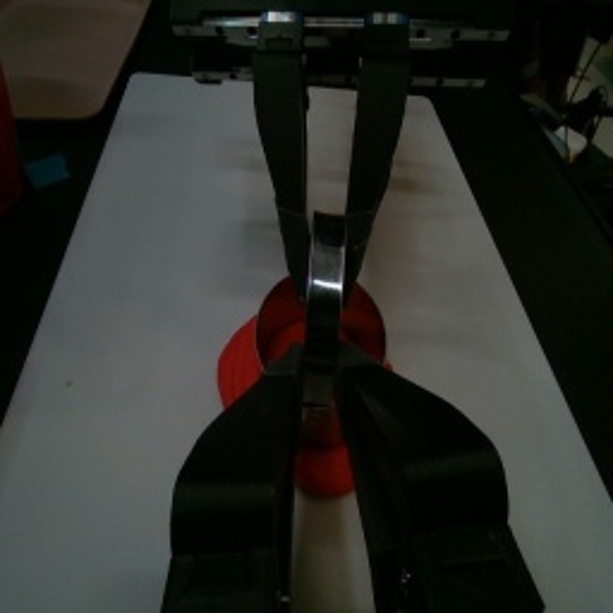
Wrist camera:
Question: Depth to the spot at (492, 255), please. Use millimetres.
Answer: 237 millimeters.

Question: Which has the larger depth value, the spot at (391, 456) or the spot at (99, 556)?
Answer: The spot at (99, 556).

Question: camera to the dough @ (252, 365) distance pls
Use millimetres.
Answer: 171 millimeters.

Question: Tell me how far into the scene the spot at (159, 159) sits, measured from the camera. Use millimetres.
Answer: 249 millimeters.

Question: How far apart, point to point, are the spot at (549, 300) and the dough @ (252, 365) in millimetres?
Answer: 182 millimeters.

Question: Find the depth of the spot at (549, 300). Use millimetres.
Answer: 225 millimeters.

Question: What's the distance to the spot at (458, 417) from the camera position in millimetres?
Answer: 87 millimeters.

